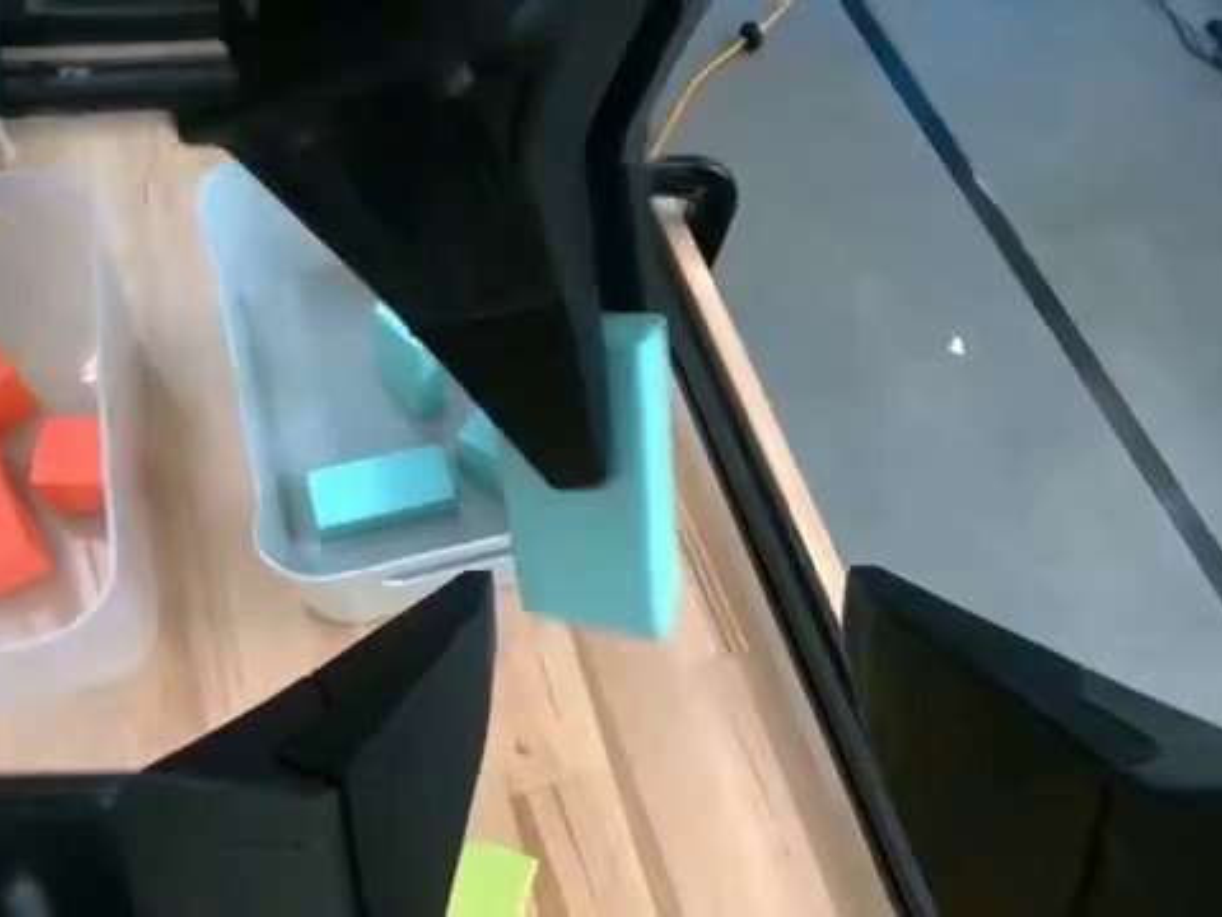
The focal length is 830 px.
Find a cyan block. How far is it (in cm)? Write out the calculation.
Pixel: (400, 378)
Opposite edges: (372, 329), (442, 410)
Size in pixels = sqrt((442 - 372)^2 + (410 - 329)^2) = 107 px
True size ≈ 5.1 cm
Depth = focal length * true size / size in pixels = 830 * 5.1 / 107 = 39.6 cm
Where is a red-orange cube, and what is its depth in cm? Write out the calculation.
Pixel: (67, 472)
Opposite edges: (67, 419), (67, 513)
Size in pixels = 513 - 419 = 94 px
True size ≈ 3.9 cm
Depth = focal length * true size / size in pixels = 830 * 3.9 / 94 = 34.4 cm
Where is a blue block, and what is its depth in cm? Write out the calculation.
Pixel: (378, 492)
Opposite edges: (314, 506), (451, 475)
Size in pixels = sqrt((451 - 314)^2 + (506 - 475)^2) = 140 px
True size ≈ 6.0 cm
Depth = focal length * true size / size in pixels = 830 * 6.0 / 140 = 35.6 cm
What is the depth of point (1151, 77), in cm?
234.1
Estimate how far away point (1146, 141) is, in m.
2.187
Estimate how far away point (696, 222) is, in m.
0.495
